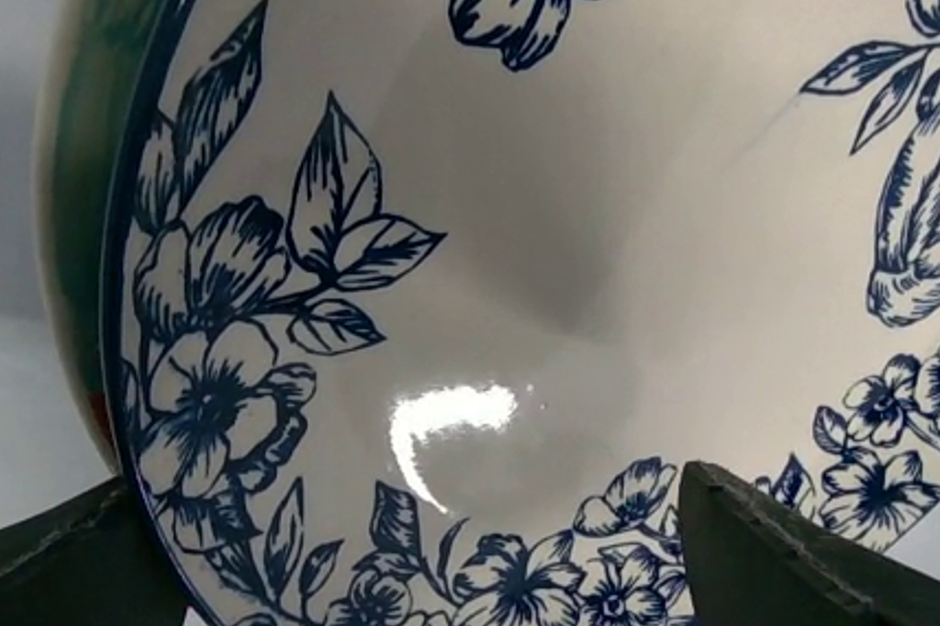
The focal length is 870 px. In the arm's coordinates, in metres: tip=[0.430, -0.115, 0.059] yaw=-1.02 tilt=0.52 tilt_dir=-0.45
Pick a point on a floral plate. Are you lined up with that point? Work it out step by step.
Floral plate: pixel (554, 172)
Going straight down, the gripper lands at: (414, 436)
Gap right in the image ≈ 0.032 m
Gap up in the image ≈ 0.041 m
Image right, in the arm's axes = (cos(yaw), sin(yaw)) = (cos(-1.02), sin(-1.02)) = (0.523, -0.852)
Image up, in the arm's axes = (-sin(yaw), cos(yaw)) = (0.852, 0.523)
Move = gap right × image right + gap up × image up = 0.032 × (0.523, -0.852) + 0.041 × (0.852, 0.523) = (0.052, -0.006) m
Target = tip + move = (0.430, -0.115) + (0.052, -0.006) = (0.482, -0.121) m
Distance to move = √(0.052² + (-0.006)²) = 0.052 m
Lined up (within 0.02 m)? 0.052 ≥ 0.02, so no
